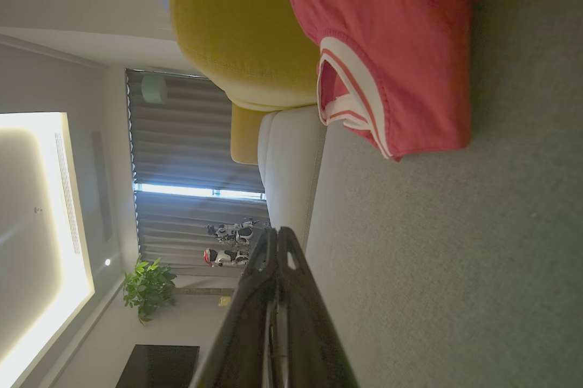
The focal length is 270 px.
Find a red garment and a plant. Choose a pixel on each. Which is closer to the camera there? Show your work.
Red garment: pixel (393, 42), depth ~ 14.7 cm
Plant: pixel (148, 287), depth ~ 343.4 cm
Comparison: 14.7 < 343.4
Answer: red garment
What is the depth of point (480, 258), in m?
0.137
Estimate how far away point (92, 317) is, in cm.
332.6
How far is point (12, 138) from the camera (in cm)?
217.8
